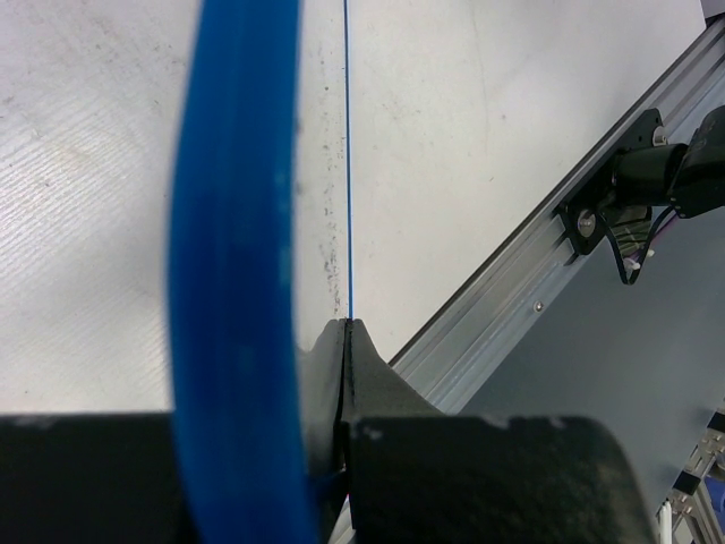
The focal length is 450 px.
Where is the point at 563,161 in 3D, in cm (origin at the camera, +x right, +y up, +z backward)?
(20.7, 11.7, -45.0)

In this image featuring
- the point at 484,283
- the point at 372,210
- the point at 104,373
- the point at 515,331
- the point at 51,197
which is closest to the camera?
the point at 51,197

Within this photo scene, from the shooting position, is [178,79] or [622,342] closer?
[178,79]

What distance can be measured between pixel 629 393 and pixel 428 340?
1.129ft

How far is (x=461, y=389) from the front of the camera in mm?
412

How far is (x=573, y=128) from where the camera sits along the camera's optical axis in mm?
452

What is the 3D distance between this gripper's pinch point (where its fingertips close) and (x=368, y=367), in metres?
0.052

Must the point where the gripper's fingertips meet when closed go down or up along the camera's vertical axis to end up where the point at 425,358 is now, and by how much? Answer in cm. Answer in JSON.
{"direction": "down", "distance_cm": 5.4}

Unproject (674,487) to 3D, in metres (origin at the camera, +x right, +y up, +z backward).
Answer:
(0.462, -0.310, -0.646)

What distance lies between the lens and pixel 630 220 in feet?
1.619

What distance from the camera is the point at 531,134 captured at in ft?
1.388

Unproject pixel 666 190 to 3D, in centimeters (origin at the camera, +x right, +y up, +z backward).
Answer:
(29.8, 8.4, -42.8)

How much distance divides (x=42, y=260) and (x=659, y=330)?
66.9cm

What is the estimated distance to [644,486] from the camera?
1.967 feet

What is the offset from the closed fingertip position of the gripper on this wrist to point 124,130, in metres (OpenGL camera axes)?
(-0.131, 0.101, -0.106)

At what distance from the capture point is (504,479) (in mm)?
30

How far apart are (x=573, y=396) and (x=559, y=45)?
370 millimetres

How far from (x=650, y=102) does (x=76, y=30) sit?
0.575 meters

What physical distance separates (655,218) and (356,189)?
0.416m

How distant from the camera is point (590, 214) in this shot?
18.48 inches

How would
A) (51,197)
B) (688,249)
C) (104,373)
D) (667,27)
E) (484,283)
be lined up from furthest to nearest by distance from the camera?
(688,249), (667,27), (484,283), (104,373), (51,197)

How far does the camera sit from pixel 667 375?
60.5 cm

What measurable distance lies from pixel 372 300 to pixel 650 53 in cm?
45.4

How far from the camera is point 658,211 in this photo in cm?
53.9

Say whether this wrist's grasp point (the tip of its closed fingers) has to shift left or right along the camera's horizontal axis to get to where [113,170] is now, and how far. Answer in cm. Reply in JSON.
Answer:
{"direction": "left", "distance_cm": 13.7}

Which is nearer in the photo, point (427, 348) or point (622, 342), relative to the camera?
point (427, 348)

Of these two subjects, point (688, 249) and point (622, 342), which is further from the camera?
point (688, 249)
